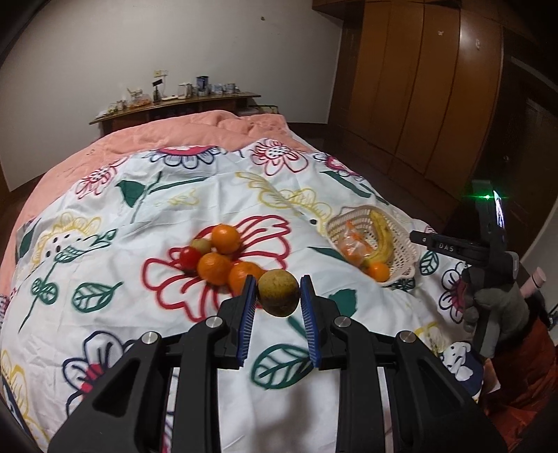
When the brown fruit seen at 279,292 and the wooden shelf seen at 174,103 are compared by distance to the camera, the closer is the brown fruit.
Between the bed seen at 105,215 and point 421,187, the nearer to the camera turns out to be the bed seen at 105,215.
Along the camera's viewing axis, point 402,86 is 1.40 meters out.
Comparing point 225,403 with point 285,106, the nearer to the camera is point 225,403.
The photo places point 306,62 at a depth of 2.51 meters.
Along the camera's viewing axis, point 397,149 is 1.72 meters out.
